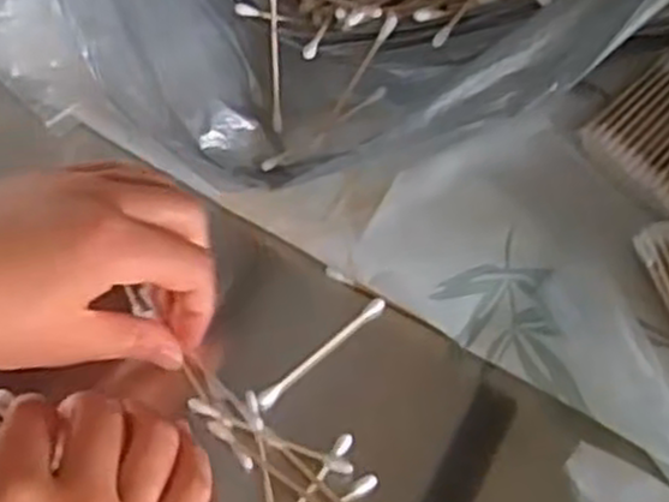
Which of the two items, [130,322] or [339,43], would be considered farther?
[339,43]

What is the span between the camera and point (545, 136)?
1.453 ft

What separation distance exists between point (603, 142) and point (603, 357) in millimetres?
117

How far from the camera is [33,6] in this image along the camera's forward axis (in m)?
0.43

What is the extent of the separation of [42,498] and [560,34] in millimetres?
268

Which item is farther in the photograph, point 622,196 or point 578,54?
point 622,196

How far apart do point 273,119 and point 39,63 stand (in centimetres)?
11.2

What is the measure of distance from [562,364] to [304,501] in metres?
0.12

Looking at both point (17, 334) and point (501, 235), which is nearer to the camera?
point (17, 334)

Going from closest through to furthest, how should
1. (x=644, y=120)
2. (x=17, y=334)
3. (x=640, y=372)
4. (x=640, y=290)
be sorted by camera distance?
(x=17, y=334), (x=640, y=372), (x=640, y=290), (x=644, y=120)

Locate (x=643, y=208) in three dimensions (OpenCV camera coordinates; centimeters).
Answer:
(14.2, -2.0, 42.7)

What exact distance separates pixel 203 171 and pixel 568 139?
17.4 cm

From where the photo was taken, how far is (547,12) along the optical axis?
389mm

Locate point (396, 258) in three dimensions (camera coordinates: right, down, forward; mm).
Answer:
(27, 3, 401)

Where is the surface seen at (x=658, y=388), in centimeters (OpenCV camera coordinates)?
(12.5, 5.3, 35.6)

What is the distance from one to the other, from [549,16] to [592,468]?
0.610ft

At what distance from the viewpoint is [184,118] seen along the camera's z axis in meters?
0.41

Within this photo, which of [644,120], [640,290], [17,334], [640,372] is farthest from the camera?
[644,120]

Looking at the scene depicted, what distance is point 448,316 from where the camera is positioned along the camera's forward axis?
1.290 ft

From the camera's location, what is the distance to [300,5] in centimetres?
44.6

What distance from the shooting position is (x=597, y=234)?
41.7 cm

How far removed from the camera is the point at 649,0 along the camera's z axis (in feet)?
1.20

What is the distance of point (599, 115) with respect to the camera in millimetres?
448
